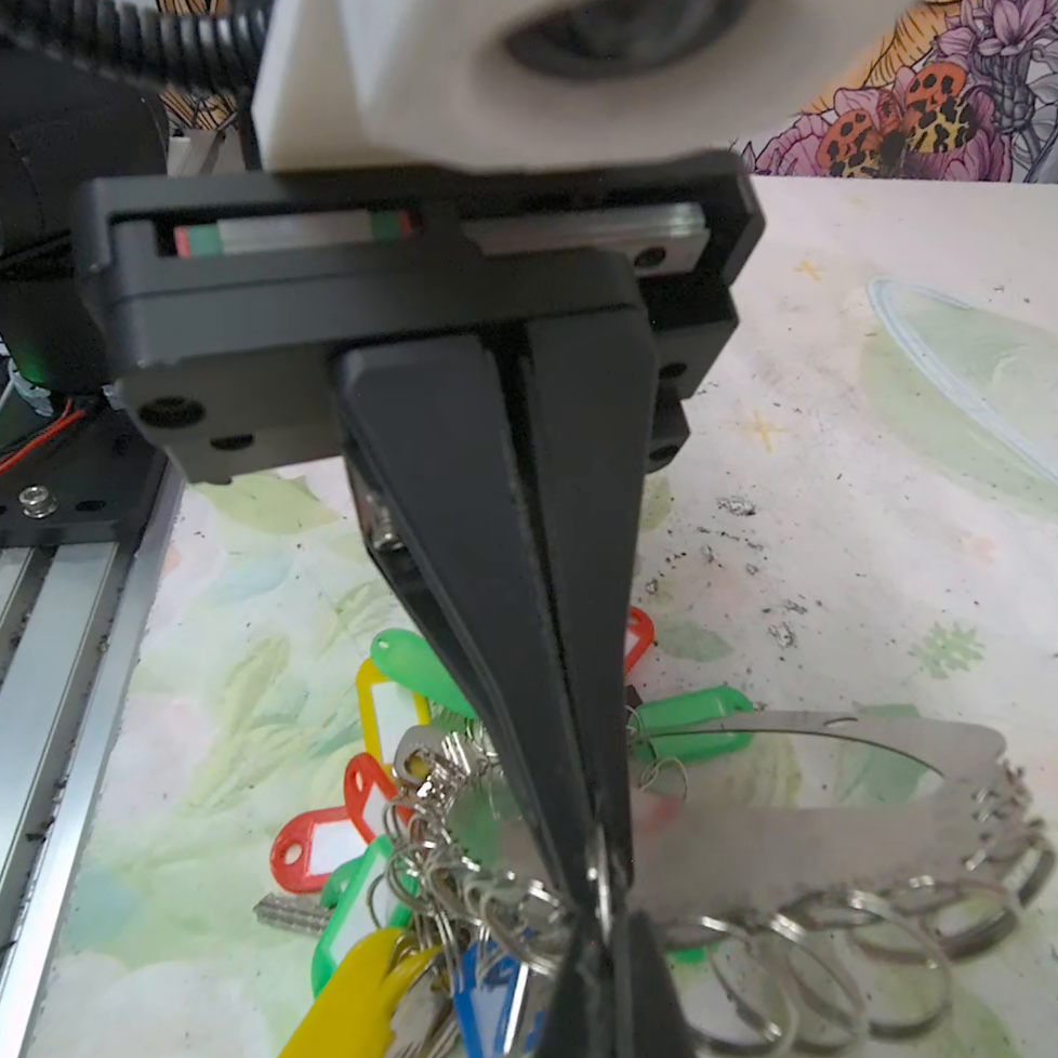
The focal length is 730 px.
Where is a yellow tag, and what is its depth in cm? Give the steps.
Position in the image: (332, 1057)
Endpoints: (310, 1007), (384, 1056)
Size in the image = sqrt((384 - 310)**2 + (1056 - 1007)**2) = 89 px
True size ~ 2.0 cm
Distance = focal length * true size / size in the image = 730 * 2.0 / 89 = 16.4 cm
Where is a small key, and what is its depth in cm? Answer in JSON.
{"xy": [419, 1017], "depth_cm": 18.2}
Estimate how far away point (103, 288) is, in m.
0.09
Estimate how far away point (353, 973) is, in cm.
16.6
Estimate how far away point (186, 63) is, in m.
0.09
